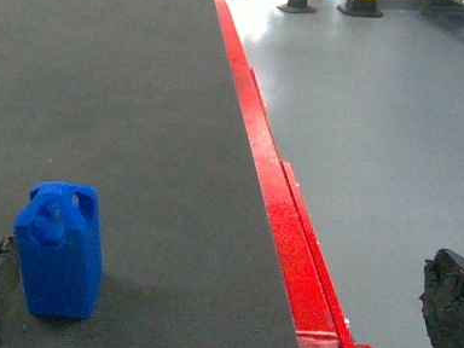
**Question:** How much do the fingers need to go left or right to get in line with the red edge strip at pixel [268, 179] (inches)? Roughly is fine. Use signs: + is left.
**Answer:** -4

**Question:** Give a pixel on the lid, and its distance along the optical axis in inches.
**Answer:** can't see any lid

